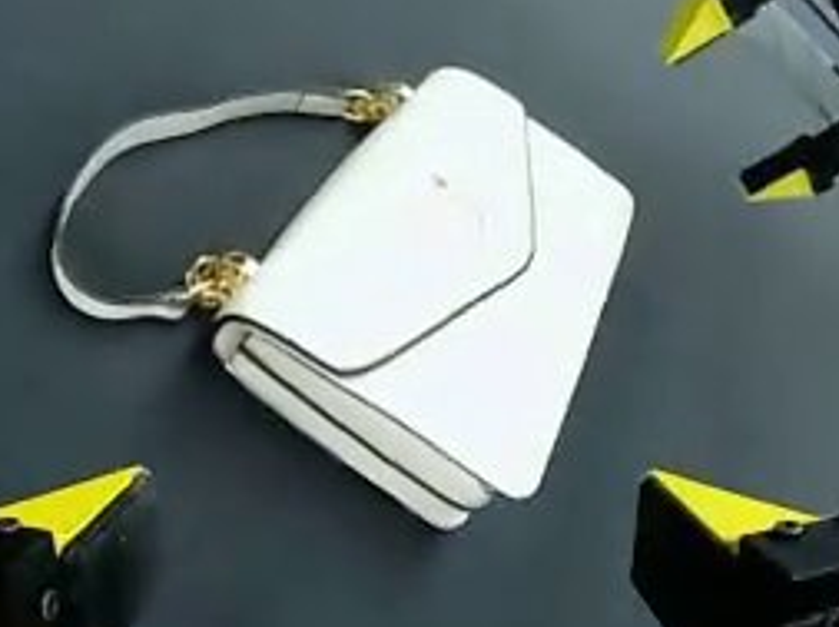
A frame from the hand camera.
Query: If the gold clasp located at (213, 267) had to be moved to sit on the centre marker, should it go left or right?
Result: Right
Query: Which way should I slide the crop box to centre the gold clasp, right or left?
Result: Left
